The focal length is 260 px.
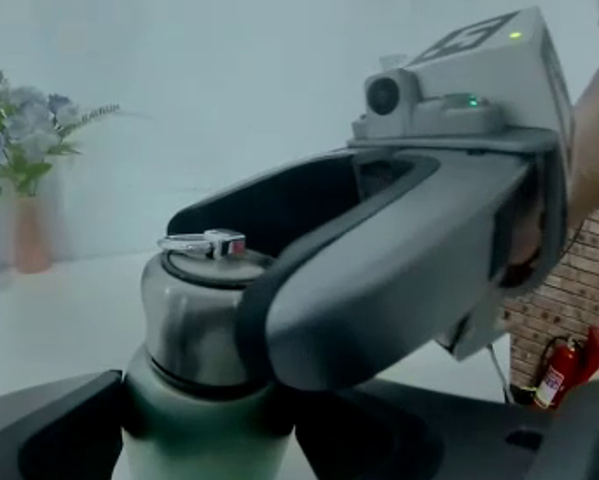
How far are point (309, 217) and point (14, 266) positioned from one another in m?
0.480

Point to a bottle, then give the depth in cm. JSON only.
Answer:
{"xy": [201, 463], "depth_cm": 8.0}

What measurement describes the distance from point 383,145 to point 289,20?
2.811 feet

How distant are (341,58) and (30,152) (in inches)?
42.68

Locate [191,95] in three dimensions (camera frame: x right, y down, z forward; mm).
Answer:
(-213, -319, 493)

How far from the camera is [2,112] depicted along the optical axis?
167 millimetres

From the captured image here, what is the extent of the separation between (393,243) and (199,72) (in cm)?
62.6

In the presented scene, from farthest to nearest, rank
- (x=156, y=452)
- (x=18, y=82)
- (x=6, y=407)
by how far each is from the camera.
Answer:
(x=18, y=82) > (x=156, y=452) > (x=6, y=407)

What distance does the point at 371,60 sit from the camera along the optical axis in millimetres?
1171

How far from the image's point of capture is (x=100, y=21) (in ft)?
0.996

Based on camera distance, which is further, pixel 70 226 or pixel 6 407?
pixel 70 226

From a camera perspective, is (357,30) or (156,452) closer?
(156,452)

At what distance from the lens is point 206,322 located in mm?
71

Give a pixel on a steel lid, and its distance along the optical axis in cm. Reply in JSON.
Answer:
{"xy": [192, 315], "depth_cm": 7.0}

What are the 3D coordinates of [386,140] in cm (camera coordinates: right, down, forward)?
(4.1, -4.4, 12.2)

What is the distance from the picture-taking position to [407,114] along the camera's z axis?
0.382 feet

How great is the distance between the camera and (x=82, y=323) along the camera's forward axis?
0.213 m

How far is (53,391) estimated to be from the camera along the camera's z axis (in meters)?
0.052

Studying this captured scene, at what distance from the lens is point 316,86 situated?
84.7cm
